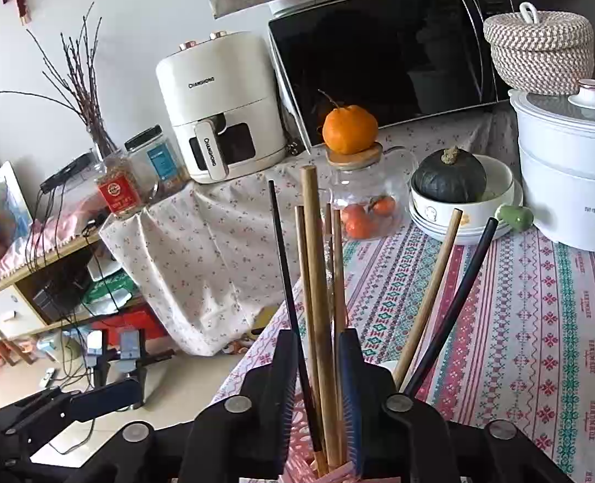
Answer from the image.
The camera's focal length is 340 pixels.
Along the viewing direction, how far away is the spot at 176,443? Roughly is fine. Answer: 7 cm.
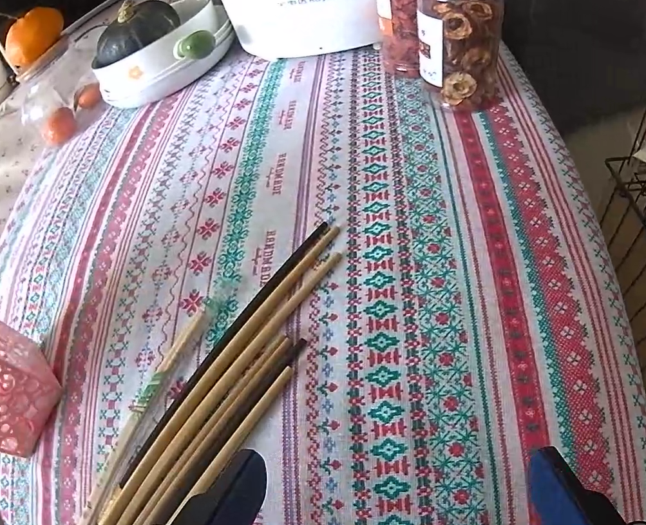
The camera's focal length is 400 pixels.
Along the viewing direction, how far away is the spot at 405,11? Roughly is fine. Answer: 26 cm.
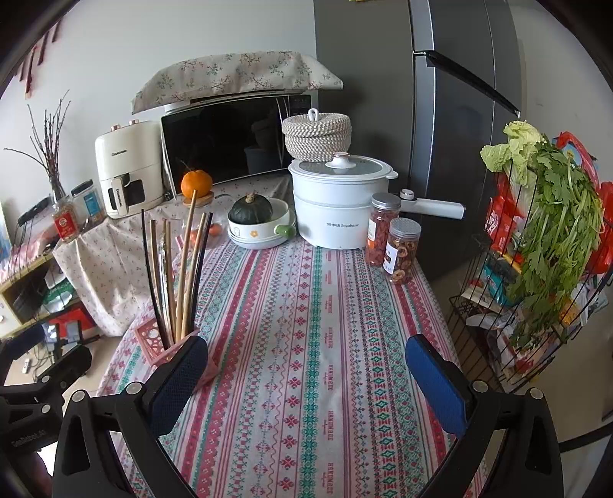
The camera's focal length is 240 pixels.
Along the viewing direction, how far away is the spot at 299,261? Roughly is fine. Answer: 51 cm.
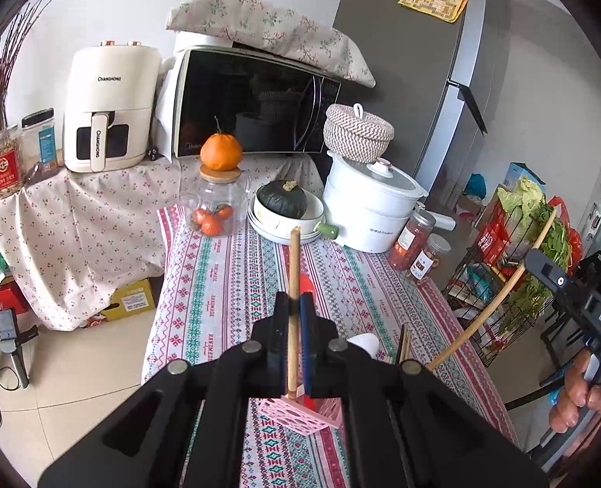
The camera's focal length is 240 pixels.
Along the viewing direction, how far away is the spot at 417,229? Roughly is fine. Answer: 48 cm.
